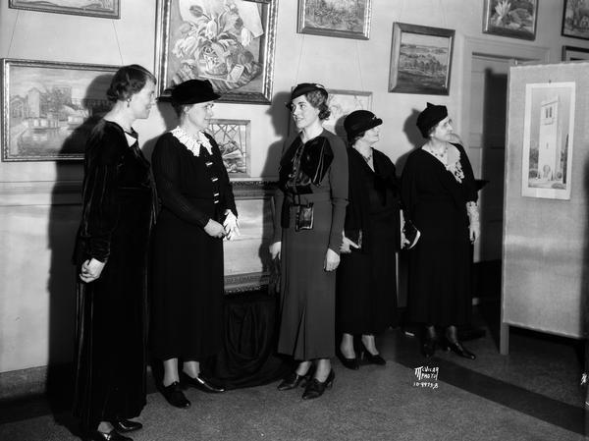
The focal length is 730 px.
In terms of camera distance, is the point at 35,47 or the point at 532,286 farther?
the point at 532,286

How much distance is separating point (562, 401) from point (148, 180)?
2.95m

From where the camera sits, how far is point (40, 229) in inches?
188

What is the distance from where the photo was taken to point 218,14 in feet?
17.5

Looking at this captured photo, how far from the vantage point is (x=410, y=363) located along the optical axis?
18.0 ft

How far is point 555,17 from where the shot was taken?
7590mm

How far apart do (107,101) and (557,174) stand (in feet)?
10.5

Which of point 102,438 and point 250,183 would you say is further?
point 250,183

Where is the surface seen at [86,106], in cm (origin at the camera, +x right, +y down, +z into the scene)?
(-137, -75, 482)

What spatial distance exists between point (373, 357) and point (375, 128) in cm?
169

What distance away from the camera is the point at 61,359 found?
494cm

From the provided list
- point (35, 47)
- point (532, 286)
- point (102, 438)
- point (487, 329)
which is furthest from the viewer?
point (487, 329)

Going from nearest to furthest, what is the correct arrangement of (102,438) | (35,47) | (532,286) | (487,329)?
1. (102,438)
2. (35,47)
3. (532,286)
4. (487,329)

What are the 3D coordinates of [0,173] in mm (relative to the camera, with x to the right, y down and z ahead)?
(-1849, -296, 4613)

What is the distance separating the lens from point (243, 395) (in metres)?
4.77

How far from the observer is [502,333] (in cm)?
573

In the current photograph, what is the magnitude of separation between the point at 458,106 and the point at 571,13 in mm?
1885

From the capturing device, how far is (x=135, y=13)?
4.97 metres

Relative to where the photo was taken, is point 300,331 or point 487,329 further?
point 487,329

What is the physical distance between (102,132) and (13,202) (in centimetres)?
131

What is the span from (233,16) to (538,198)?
103 inches

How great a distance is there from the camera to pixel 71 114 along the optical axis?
4773 mm

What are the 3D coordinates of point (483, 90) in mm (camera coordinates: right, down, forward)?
(1907, -1307, 7402)
